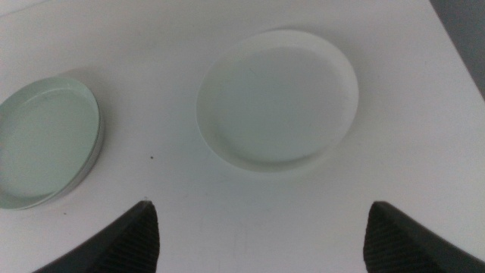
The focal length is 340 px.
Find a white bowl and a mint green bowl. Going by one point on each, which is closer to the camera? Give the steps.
White bowl: pixel (276, 98), depth ≈ 40.5 cm
Mint green bowl: pixel (45, 144), depth ≈ 45.9 cm
Depths: 40.5 < 45.9
Closer to the camera: white bowl
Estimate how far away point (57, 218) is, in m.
0.411
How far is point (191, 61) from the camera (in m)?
0.468
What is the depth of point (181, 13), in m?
0.509
